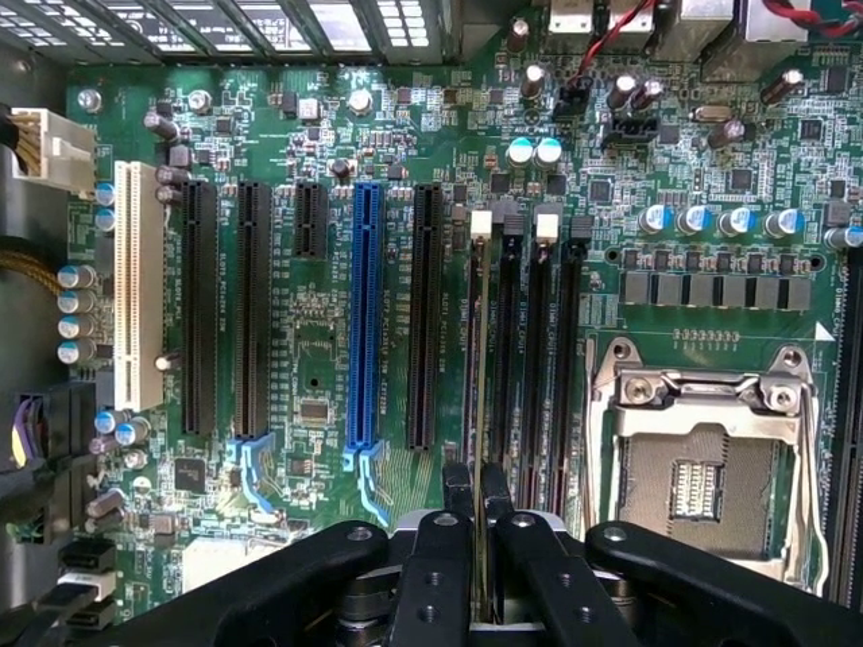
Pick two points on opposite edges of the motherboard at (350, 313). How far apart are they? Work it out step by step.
Real size: about 27.2 cm
Opposite edges: (61, 323), (844, 296)
Apparent size = sqrt((844 - 61)^2 + (323 - 296)^2) = 783 px
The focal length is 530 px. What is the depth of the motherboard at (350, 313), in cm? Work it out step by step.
Depth = focal length * real size / apparent size = 530 * 27.2 / 783 = 18.4 cm
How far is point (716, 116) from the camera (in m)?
0.174
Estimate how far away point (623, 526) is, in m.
0.108
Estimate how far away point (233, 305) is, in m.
0.192
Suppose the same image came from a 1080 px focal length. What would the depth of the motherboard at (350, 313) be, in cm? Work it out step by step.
Depth = focal length * real size / apparent size = 1080 * 27.2 / 783 = 37.5 cm
